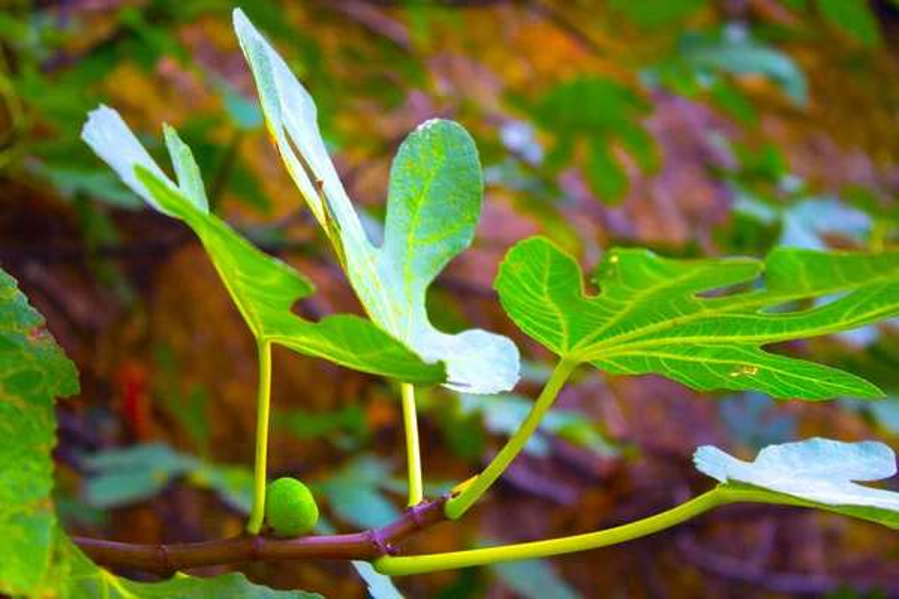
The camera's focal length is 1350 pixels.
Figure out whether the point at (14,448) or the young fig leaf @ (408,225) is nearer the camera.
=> The point at (14,448).
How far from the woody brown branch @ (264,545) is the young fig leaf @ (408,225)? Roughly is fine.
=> 0.12 metres.
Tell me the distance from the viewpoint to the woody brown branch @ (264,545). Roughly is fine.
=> 0.43 metres.
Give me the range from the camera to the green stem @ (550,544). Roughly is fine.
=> 0.42 metres.
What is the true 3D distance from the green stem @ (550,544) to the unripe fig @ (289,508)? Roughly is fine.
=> 0.08 metres.
